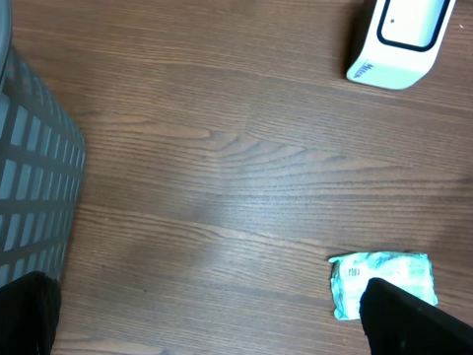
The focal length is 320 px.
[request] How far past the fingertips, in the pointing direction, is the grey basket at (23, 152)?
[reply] 5.2 in
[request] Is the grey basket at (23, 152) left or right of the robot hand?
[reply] left
